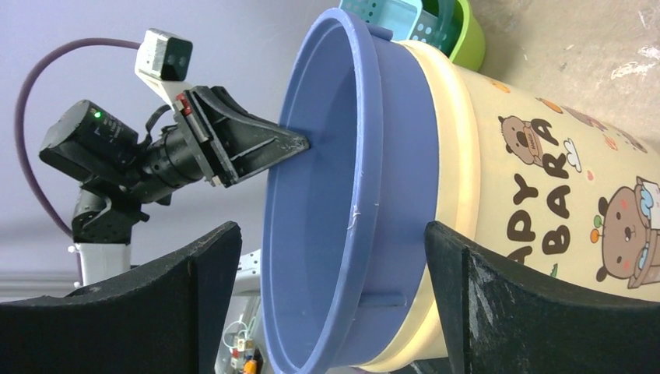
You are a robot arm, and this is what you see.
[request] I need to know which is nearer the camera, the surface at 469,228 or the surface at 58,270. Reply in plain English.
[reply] The surface at 469,228 is nearer.
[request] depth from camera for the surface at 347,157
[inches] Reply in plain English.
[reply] It's about 12.9 in away.
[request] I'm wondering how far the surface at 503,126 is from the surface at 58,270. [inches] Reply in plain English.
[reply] ~37.0 in
